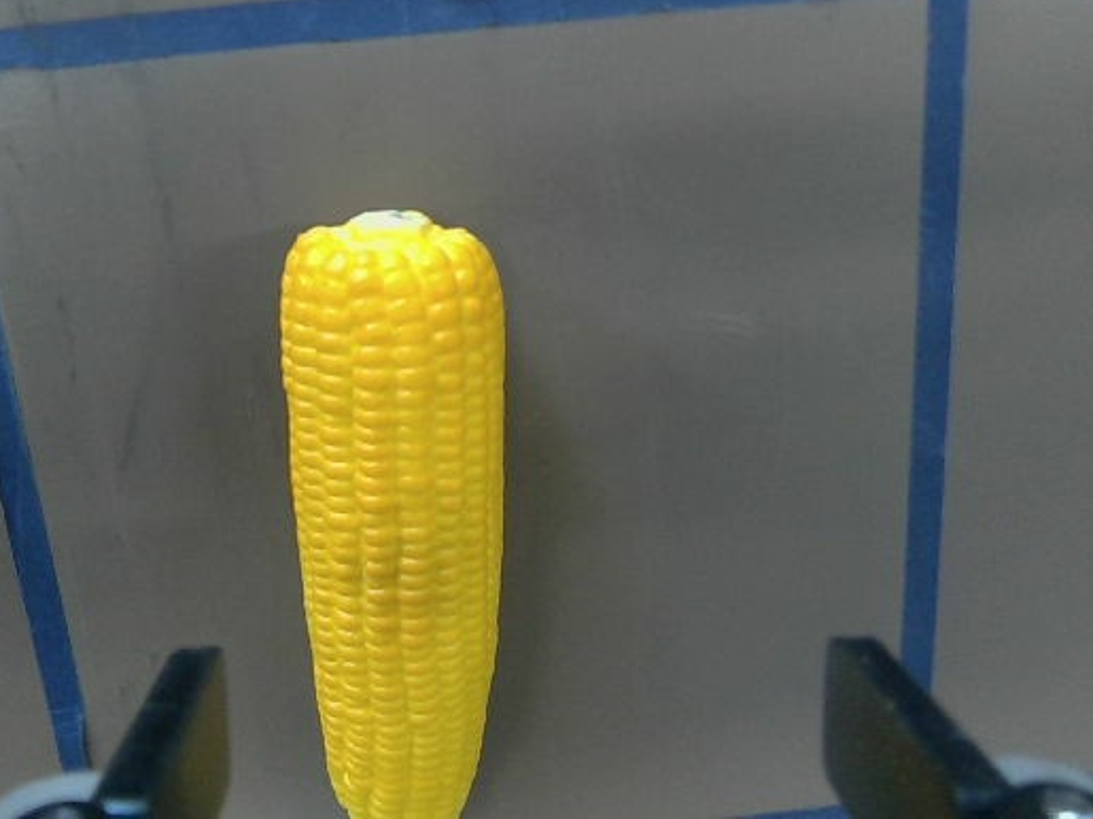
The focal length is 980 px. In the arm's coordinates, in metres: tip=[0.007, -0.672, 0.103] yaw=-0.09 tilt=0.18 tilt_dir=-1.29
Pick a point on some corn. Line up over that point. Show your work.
Corn: pixel (389, 308)
Where the gripper would land: (480, 510)
Gap right in the image: about -0.018 m
Gap up in the image: about 0.048 m
Image right, in the arm's axes = (cos(yaw), sin(yaw)) = (cos(-0.09), sin(-0.09)) = (0.996, -0.090)
Image up, in the arm's axes = (-sin(yaw), cos(yaw)) = (0.090, 0.996)
Move = gap right * image right + gap up * image up = -0.018 * (0.996, -0.090) + 0.048 * (0.090, 0.996) = (-0.014, 0.049) m
Goal = tip + move = (0.007, -0.672) + (-0.014, 0.049) = (-0.007, -0.623) m
Distance to move = sqrt((-0.014)^2 + 0.049^2) = 0.051 m
Lined up before moving (within 0.02 m)? 0.051 >= 0.02, so no
